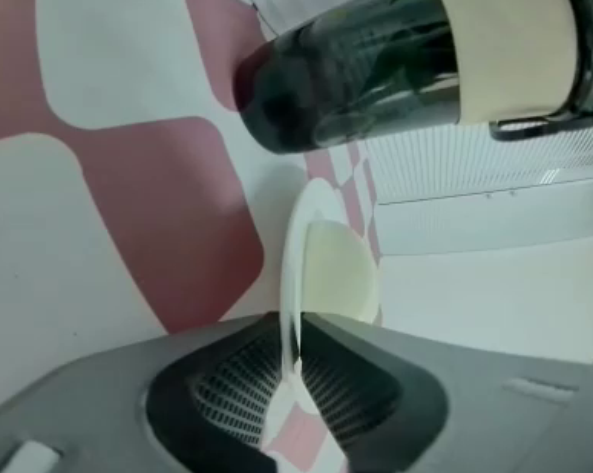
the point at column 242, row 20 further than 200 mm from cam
No
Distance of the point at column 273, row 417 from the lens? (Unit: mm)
The depth is 123 mm.
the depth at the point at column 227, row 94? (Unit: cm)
Approximately 10.8 cm.
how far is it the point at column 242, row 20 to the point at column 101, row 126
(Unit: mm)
I get 130 mm.
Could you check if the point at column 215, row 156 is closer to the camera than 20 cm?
Yes
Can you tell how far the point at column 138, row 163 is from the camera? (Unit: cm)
Roughly 7.1 cm from the viewpoint.
